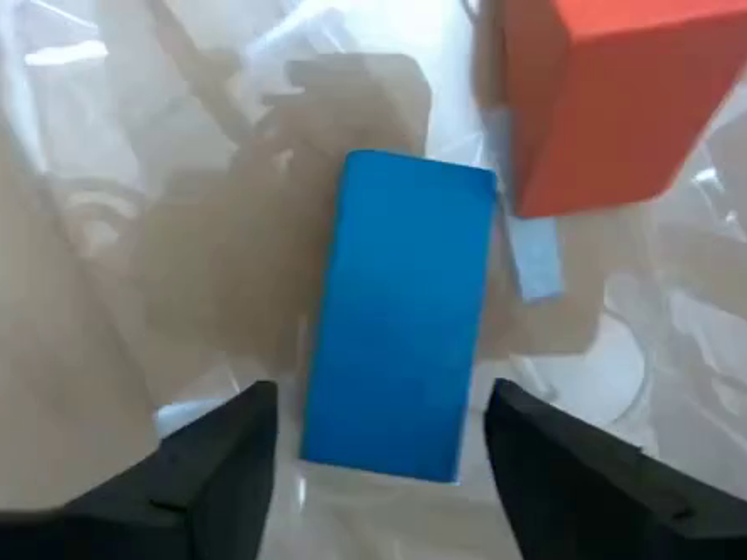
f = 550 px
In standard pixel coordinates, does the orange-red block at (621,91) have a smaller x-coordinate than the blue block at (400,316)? No
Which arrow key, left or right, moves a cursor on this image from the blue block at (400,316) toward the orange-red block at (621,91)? Right
